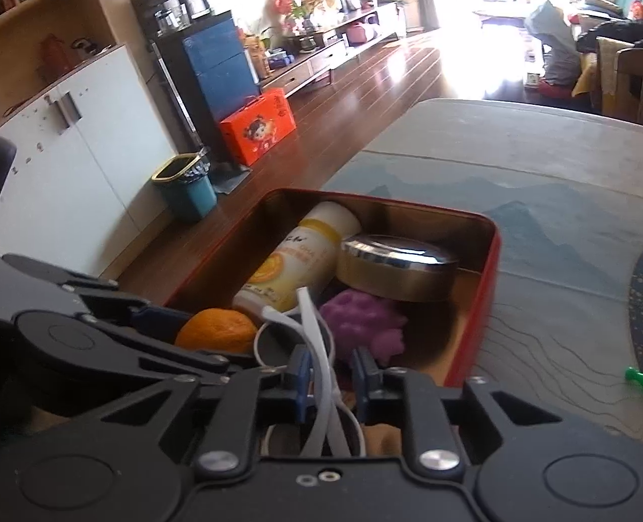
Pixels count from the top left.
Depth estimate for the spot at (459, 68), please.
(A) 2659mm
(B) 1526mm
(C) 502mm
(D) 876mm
A
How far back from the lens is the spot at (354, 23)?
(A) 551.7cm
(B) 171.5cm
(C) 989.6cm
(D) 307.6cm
D
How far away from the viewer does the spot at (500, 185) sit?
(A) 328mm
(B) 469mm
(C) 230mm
A
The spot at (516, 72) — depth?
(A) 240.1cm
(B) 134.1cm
A
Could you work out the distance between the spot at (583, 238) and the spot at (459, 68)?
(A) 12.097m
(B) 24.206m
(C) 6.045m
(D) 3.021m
D
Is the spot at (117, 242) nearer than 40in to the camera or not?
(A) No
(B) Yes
A
